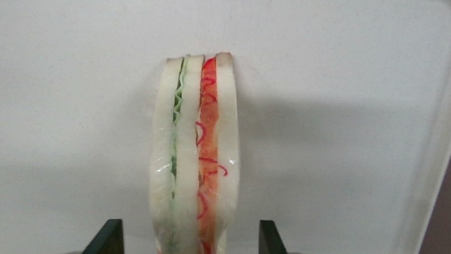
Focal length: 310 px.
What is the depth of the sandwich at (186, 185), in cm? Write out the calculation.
Physical size: about 4.8 cm
Endpoints: (149, 185), (239, 185)
Size in pixels = 239 - 149 = 90 px
Depth = focal length * physical size / size in pixels = 310 * 4.8 / 90 = 16.5 cm
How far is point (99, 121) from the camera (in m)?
0.230
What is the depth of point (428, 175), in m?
0.240
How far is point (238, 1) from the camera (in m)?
0.206
